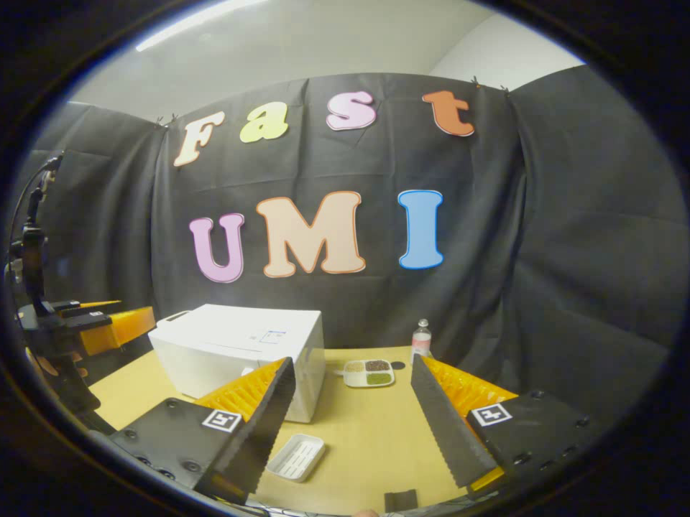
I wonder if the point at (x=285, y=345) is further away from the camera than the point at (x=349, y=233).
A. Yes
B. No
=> B
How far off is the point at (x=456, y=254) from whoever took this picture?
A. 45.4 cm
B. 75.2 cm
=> B
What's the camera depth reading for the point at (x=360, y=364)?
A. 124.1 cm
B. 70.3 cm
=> B
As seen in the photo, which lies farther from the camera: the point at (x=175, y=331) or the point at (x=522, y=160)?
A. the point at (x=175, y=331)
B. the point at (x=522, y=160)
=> B
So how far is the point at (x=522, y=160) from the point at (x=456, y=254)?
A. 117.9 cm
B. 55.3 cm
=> B
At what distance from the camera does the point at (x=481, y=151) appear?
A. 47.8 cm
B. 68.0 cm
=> B
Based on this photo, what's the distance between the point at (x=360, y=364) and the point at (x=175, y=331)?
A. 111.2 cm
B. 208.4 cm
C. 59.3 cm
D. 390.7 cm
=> C
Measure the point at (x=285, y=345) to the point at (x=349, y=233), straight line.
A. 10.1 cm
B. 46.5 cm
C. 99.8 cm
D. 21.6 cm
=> B
